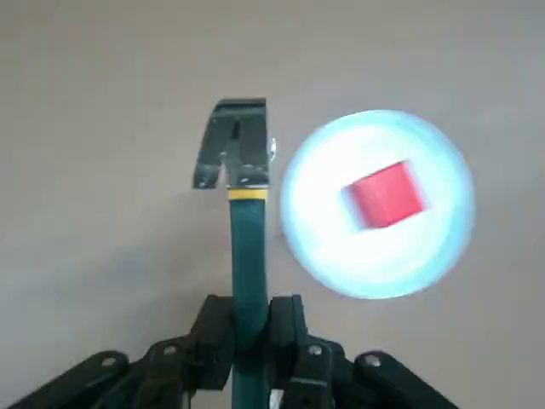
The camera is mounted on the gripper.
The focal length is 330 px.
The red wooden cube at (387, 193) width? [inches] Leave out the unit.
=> 2.2
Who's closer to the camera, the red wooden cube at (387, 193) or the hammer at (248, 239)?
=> hammer
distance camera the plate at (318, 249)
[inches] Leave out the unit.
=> 12.7
